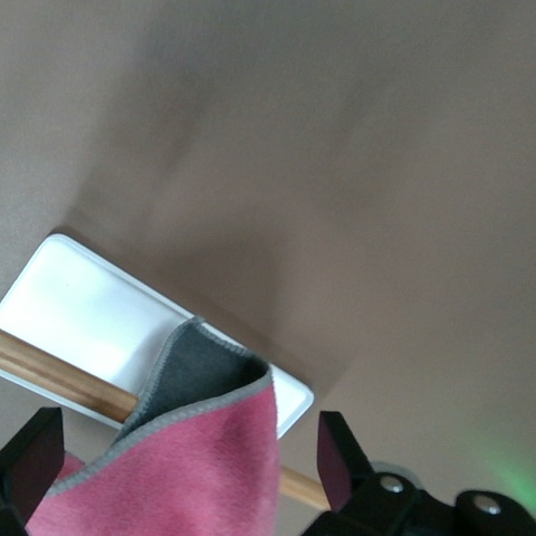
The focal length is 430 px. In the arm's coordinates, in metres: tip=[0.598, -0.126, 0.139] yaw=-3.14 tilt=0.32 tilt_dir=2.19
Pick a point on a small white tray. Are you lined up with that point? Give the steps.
Small white tray: pixel (75, 306)
Going straight down, the gripper lands at: (163, 294)
Error right in the image ≈ -0.059 m
Error up in the image ≈ -0.002 m
Image right, in the arm's axes = (cos(yaw), sin(yaw)) = (cos(-3.14), sin(-3.14)) = (-1.000, -0.002)
Image up, in the arm's axes = (-sin(yaw), cos(yaw)) = (0.002, -1.000)
Move = error right × image right + error up × image up = -0.059 × (-1.000, -0.002) + (-0.002) × (0.002, -1.000) = (0.059, 0.002) m
Goal = tip + move = (0.598, -0.126) + (0.059, 0.002) = (0.657, -0.124) m
Length of the move = √(0.059² + 0.002²) = 0.059 m
Lined up (within 0.02 m)? 0.059 ≥ 0.02, so no
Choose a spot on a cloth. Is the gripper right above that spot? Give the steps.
Cloth: pixel (189, 468)
Going straight down, the gripper lands at: (163, 294)
Error right in the image ≈ 0.000 m
Error up in the image ≈ -0.033 m
Image right, in the arm's axes = (cos(yaw), sin(yaw)) = (cos(-3.14), sin(-3.14)) = (-1.000, -0.002)
Image up, in the arm's axes = (-sin(yaw), cos(yaw)) = (0.002, -1.000)
Move = error right × image right + error up × image up = 0.000 × (-1.000, -0.002) + (-0.033) × (0.002, -1.000) = (0.000, 0.033) m
Goal = tip + move = (0.598, -0.126) + (0.000, 0.033) = (0.598, -0.093) m
Length of the move = √(0.000² + 0.033²) = 0.033 m
Lined up (within 0.02 m)? 0.033 ≥ 0.02, so no
